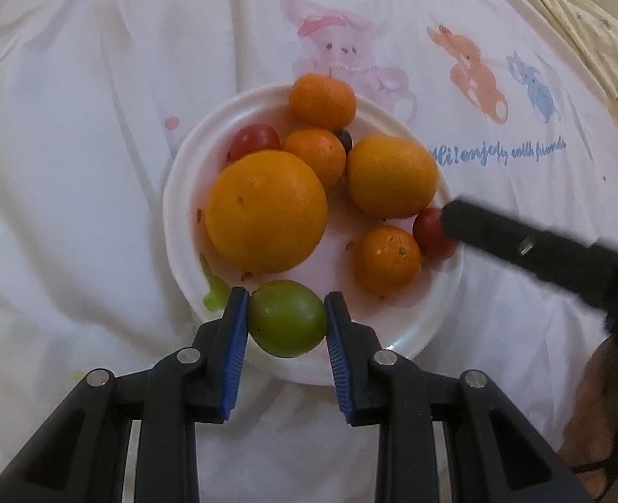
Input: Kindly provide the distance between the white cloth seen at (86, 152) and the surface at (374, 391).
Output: 18.9 centimetres.
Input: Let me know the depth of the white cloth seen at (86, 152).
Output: 14.0 centimetres.
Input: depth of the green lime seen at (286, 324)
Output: 11.1 centimetres.
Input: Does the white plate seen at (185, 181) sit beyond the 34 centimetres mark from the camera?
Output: No.
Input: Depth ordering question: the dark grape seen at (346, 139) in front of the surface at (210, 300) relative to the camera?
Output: No.
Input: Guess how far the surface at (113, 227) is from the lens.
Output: 14.3 centimetres.
